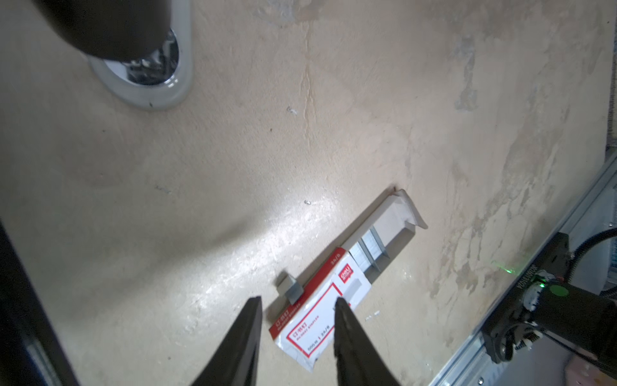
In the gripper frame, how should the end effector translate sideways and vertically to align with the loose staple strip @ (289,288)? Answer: Left: 3 millimeters, then down: 33 millimeters.
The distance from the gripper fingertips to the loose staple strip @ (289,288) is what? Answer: Roughly 50 millimeters.
